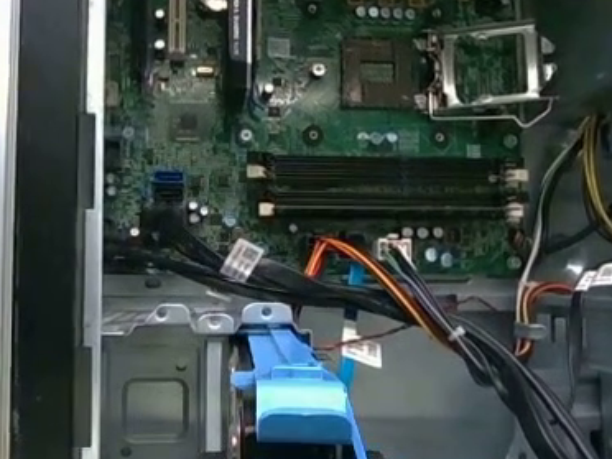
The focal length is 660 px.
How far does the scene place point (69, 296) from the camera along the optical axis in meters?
0.199

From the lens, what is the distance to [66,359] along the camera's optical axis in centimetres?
19.7

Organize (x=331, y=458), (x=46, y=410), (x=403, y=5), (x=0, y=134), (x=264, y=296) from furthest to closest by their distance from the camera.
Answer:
(x=403, y=5), (x=0, y=134), (x=264, y=296), (x=46, y=410), (x=331, y=458)

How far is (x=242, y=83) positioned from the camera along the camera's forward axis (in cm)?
30.5

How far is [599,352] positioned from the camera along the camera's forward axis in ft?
1.073

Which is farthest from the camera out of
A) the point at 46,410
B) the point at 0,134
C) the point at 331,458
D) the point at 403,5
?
the point at 403,5

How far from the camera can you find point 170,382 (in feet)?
1.212

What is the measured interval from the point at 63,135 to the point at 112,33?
7.18 inches

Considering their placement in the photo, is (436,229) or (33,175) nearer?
(33,175)

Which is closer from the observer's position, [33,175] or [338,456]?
[338,456]

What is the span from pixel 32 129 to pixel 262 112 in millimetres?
188

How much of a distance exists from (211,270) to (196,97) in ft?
0.377

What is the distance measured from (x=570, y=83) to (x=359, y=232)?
0.450ft

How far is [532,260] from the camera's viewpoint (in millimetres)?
383

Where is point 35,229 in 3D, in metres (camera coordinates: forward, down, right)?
(0.198, 0.000, -0.085)

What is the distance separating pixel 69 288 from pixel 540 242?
28.5 cm

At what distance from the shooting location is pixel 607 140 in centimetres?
41.7

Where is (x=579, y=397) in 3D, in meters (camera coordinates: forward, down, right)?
(0.402, 0.100, 0.161)

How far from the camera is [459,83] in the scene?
39.4cm

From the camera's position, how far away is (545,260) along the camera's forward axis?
40.3 centimetres

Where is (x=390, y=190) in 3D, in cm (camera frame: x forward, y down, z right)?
(37.3, -2.2, 4.7)

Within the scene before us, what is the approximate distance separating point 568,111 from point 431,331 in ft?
0.513
